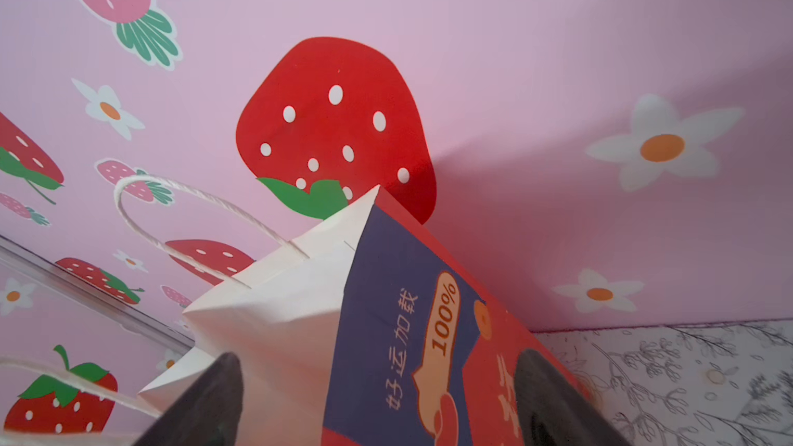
- how much further does the gripper need to advance to be level with the bag at pixel (376,346)
Give it in centimeters. No need to be exact. Reply in plain English.
- Roughly 3 cm ahead of the tips.
